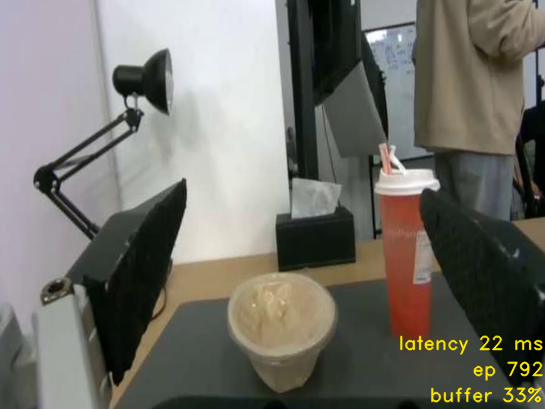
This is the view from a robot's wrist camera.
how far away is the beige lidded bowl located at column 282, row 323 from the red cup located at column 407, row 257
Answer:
Approx. 20.9 cm
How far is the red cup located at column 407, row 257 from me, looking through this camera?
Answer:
Approx. 43.1 cm
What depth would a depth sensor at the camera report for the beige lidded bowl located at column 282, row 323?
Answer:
Approx. 49.5 cm
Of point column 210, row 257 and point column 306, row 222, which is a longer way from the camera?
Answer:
Point column 210, row 257
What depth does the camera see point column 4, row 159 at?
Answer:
Approx. 92.6 cm
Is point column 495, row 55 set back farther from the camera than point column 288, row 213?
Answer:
Yes
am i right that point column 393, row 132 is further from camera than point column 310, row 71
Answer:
Yes
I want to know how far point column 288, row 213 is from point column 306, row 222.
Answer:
Approx. 11.7 cm
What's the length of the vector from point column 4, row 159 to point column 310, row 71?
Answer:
Approx. 97.6 cm
